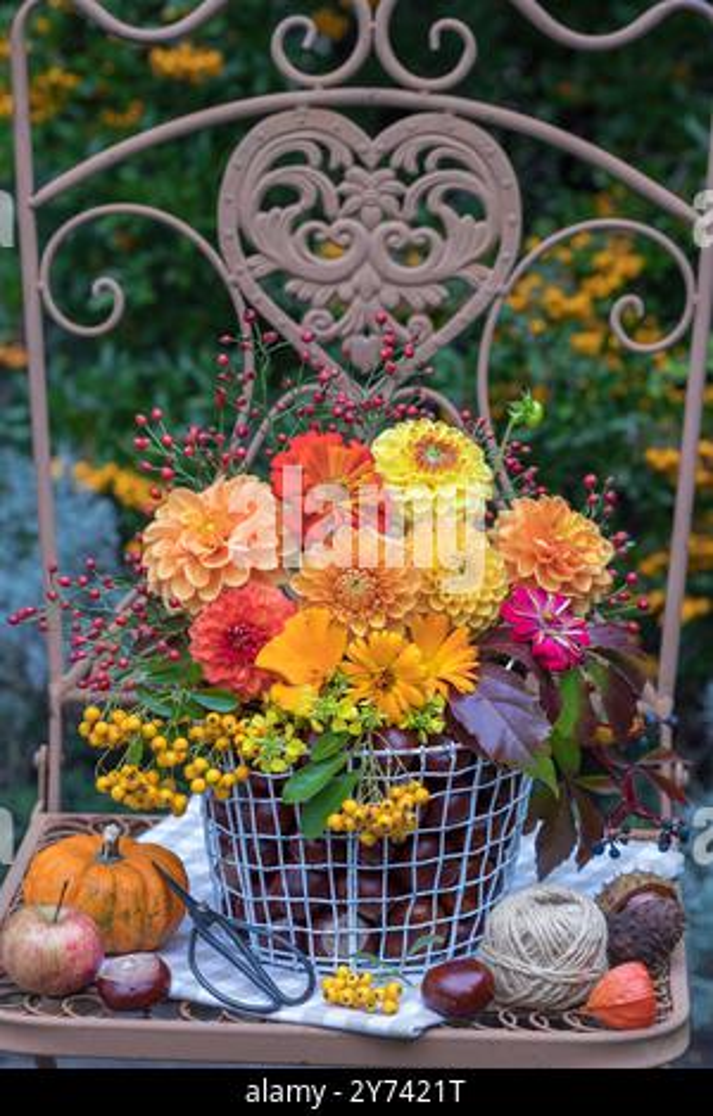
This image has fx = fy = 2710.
**Tell me how far into the scene the ball of twine at x=545, y=948 sits, measured from the camera. Answer in a sentence.**
The distance from the camera to the ball of twine at x=545, y=948 is 1.53 m.

**Estimate, in the real 3D scene, the distance from the pair of scissors at x=241, y=955 to the small pumpkin at x=112, y=886. Answer in a sentence.**
A straight line from the pair of scissors at x=241, y=955 to the small pumpkin at x=112, y=886 would be 0.08 m long.

**Tell me how far it is between the wire mesh basket at x=376, y=877 and the flower arrangement in basket at x=364, y=656. Answer in a sentence.**
The wire mesh basket at x=376, y=877 and the flower arrangement in basket at x=364, y=656 sit about 0.13 m from each other.

